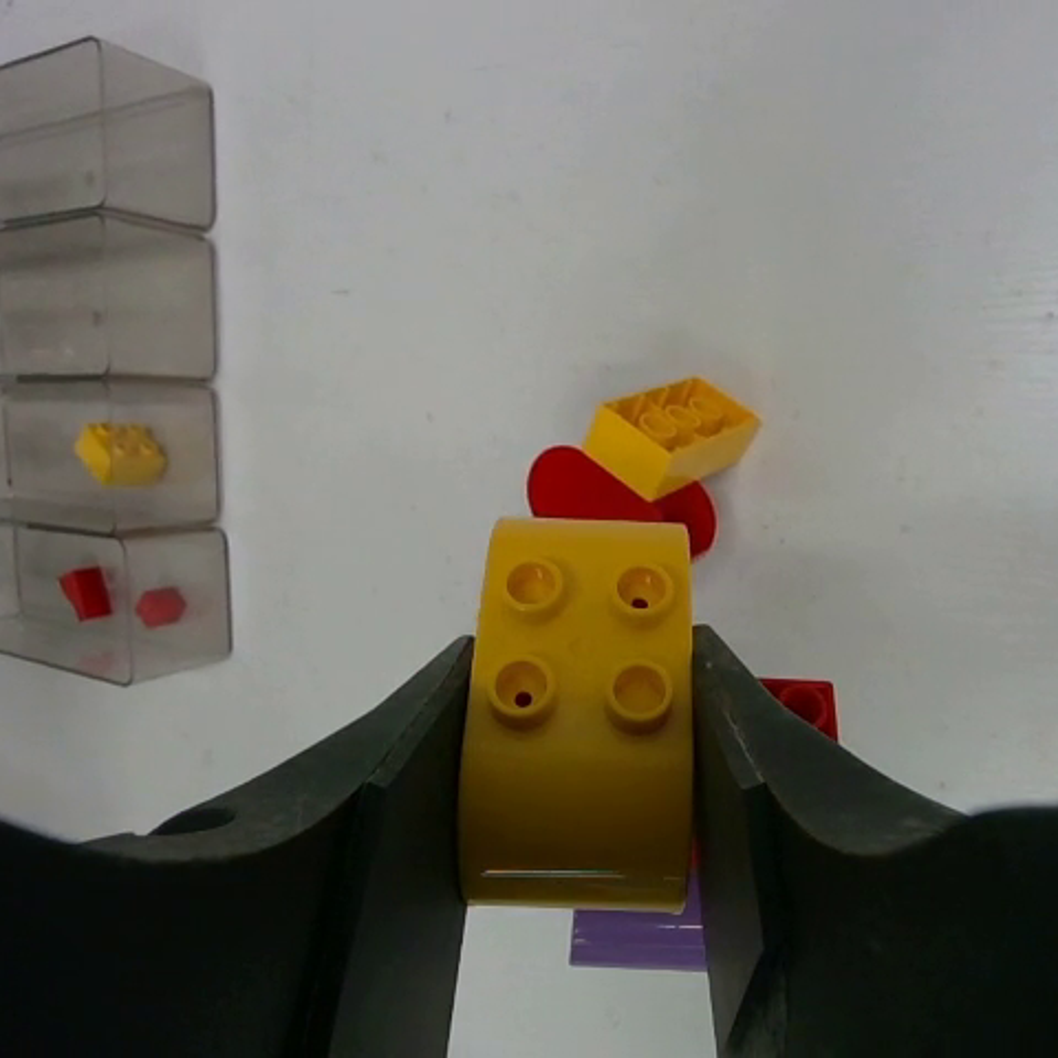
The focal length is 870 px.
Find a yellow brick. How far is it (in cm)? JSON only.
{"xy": [576, 750], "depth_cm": 11.7}
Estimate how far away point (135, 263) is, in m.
0.429
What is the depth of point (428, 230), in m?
0.391
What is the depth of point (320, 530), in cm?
44.4
